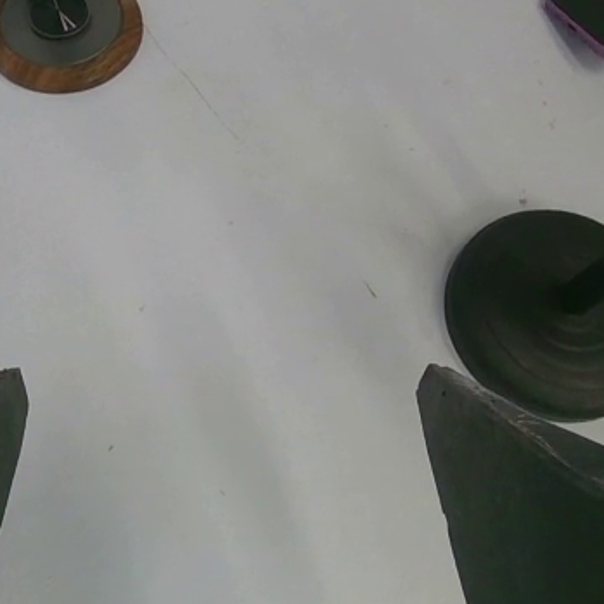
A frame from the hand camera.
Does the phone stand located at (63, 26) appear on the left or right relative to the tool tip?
I'm going with left.

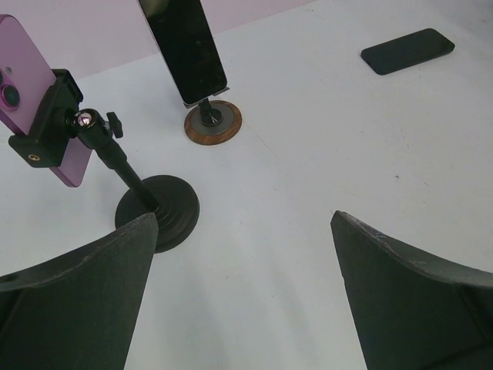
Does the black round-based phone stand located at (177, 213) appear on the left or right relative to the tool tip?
I'm going with left.

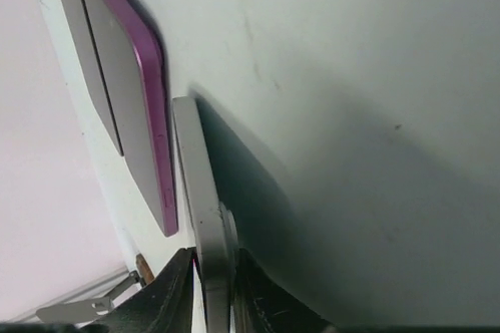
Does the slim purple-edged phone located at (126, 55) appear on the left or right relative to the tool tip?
I'm going with left.

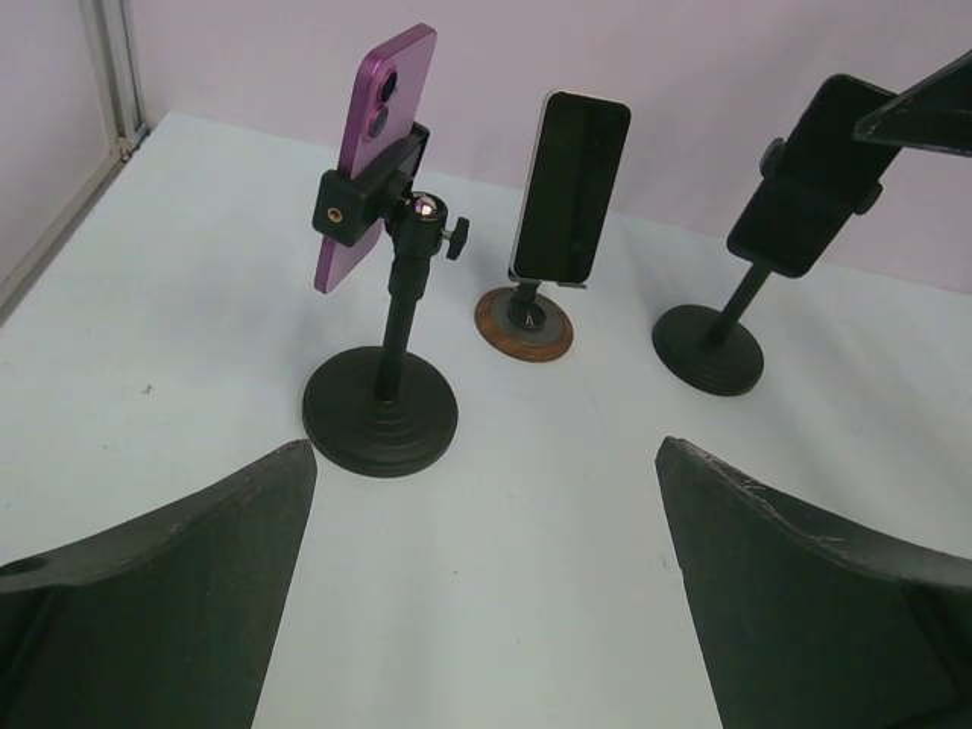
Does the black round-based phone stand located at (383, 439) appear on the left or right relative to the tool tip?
I'm going with left.

